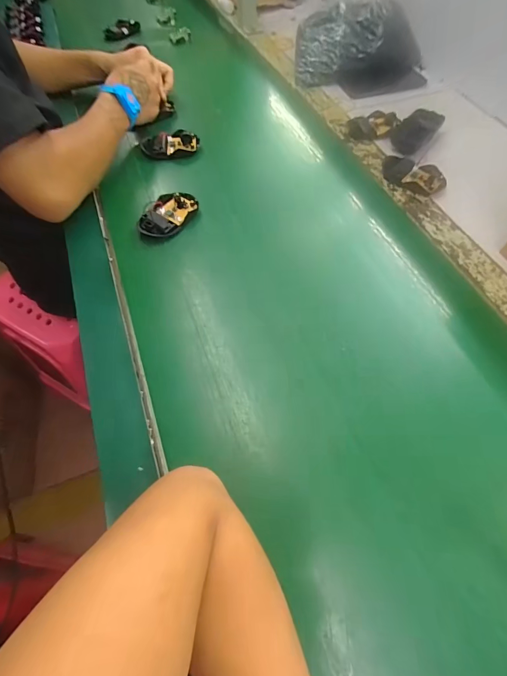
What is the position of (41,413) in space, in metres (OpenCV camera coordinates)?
(-0.682, 0.243, 1.103)

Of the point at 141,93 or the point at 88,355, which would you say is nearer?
the point at 88,355

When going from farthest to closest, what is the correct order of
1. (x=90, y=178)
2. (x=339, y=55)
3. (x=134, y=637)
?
(x=339, y=55), (x=90, y=178), (x=134, y=637)

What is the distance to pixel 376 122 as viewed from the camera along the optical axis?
1.951 ft

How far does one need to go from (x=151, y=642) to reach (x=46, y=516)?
1073 mm

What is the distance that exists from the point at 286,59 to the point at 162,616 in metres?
0.974

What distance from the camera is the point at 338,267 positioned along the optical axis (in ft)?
1.937

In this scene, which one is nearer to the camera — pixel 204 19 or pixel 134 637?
pixel 134 637

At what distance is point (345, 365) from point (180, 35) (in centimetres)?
87.5

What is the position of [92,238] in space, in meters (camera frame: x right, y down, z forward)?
(-0.222, -0.138, 0.474)

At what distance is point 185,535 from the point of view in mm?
204

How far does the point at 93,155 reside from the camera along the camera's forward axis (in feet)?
1.537

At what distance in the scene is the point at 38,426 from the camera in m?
1.092

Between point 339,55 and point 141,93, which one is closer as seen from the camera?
point 141,93

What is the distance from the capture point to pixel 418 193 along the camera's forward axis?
51.0 centimetres

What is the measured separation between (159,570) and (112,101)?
2.084ft

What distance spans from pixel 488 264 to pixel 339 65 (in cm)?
51.3

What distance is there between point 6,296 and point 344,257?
2.492 ft

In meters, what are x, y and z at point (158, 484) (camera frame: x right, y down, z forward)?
(-0.070, 0.108, 0.254)

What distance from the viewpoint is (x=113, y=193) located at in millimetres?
545

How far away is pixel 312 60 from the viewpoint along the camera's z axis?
0.680 m

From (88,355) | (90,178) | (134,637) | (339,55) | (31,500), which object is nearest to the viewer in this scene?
(134,637)

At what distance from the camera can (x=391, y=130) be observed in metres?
0.584
